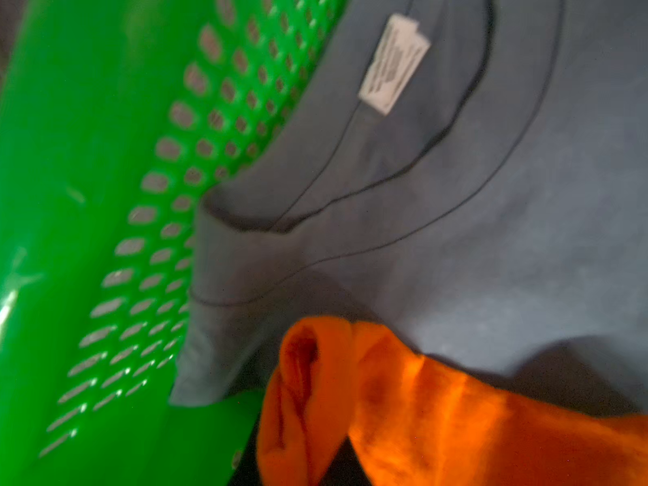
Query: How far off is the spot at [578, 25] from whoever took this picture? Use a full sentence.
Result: In this image, the depth of the spot at [578, 25] is roughly 9.8 centimeters.
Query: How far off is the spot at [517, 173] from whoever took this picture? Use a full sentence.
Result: In this image, the depth of the spot at [517, 173] is roughly 10.4 centimeters.
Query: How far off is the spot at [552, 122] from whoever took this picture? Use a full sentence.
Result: In this image, the depth of the spot at [552, 122] is roughly 10.1 centimeters.
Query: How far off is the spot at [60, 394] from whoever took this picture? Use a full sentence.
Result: In this image, the depth of the spot at [60, 394] is roughly 5.9 centimeters.
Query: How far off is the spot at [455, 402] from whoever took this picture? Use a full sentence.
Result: In this image, the depth of the spot at [455, 402] is roughly 11.8 centimeters.
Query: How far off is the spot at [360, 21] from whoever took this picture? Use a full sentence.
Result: In this image, the depth of the spot at [360, 21] is roughly 9.1 centimeters.
